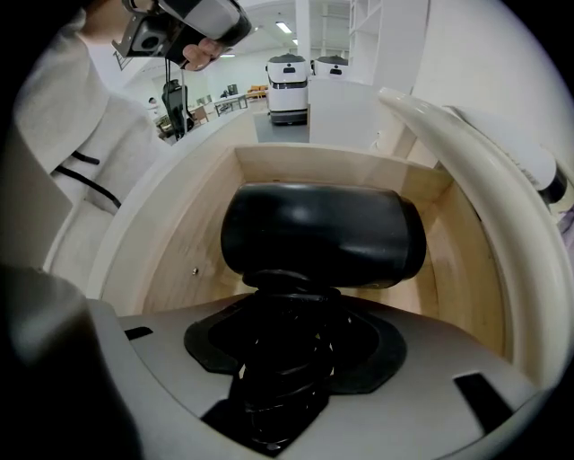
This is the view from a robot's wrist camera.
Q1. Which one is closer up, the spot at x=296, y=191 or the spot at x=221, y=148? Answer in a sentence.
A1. Checking the spot at x=296, y=191 against the spot at x=221, y=148, the one with less depth is the spot at x=296, y=191.

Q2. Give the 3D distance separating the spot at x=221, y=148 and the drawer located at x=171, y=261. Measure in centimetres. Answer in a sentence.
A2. distance from the spot at x=221, y=148 to the drawer located at x=171, y=261 is roughly 11.3 centimetres

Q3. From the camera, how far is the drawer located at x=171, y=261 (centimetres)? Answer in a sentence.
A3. The camera depth at the drawer located at x=171, y=261 is 7.2 centimetres.

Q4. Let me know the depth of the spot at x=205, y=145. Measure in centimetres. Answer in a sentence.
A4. The z-distance from the camera to the spot at x=205, y=145 is 9.6 centimetres.

